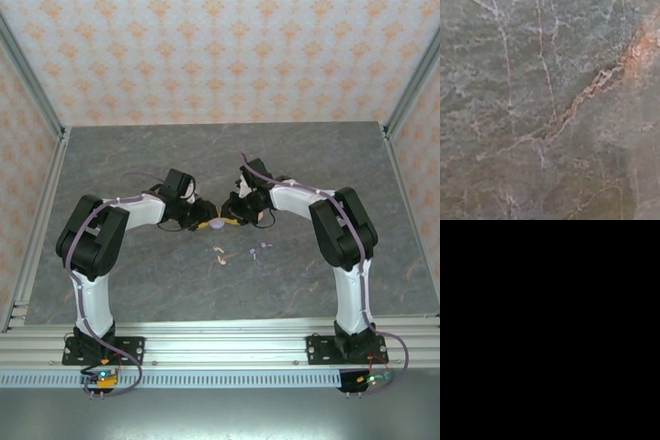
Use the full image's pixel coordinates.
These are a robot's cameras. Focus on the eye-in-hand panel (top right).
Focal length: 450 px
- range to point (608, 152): 115 mm
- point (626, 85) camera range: 115 mm
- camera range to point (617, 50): 110 mm
